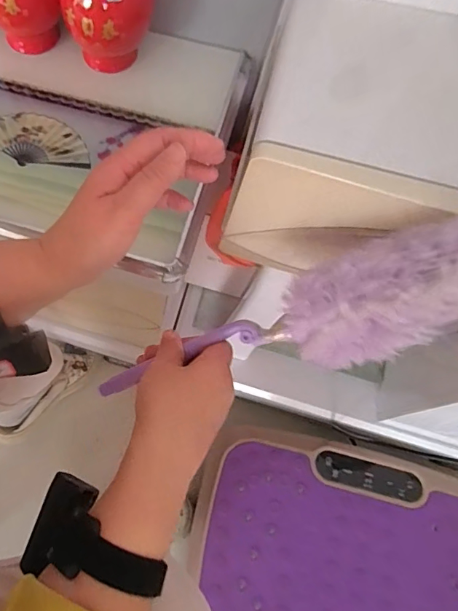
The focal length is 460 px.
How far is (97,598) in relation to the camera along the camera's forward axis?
0.243m

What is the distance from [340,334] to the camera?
0.330 meters

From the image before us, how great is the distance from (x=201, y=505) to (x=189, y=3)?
2.285 ft

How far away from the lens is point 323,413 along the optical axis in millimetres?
821

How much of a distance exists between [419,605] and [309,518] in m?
0.190

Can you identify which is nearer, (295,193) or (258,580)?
(295,193)

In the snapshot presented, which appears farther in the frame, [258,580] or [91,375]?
[91,375]

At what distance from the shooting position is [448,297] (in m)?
0.313

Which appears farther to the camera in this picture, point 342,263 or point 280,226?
point 280,226

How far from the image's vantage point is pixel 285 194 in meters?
0.348

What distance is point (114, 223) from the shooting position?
0.948 feet

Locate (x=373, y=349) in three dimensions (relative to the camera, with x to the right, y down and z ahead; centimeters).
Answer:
(9.1, 3.2, 33.6)

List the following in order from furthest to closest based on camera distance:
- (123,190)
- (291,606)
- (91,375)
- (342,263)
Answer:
(91,375) > (291,606) > (342,263) > (123,190)

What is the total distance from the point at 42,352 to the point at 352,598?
24.99 inches

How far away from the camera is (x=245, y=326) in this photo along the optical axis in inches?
14.44

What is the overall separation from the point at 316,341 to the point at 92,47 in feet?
1.371

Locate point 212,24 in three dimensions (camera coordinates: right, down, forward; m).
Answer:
(-0.029, -0.345, 0.582)

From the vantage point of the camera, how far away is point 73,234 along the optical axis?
0.950 feet

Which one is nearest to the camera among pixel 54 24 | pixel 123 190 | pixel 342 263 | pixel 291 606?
pixel 123 190

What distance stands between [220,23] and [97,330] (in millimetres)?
467

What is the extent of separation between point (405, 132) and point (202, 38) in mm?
280

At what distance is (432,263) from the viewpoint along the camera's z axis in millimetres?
315

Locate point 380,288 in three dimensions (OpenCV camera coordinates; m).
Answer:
(0.089, -0.010, 0.315)
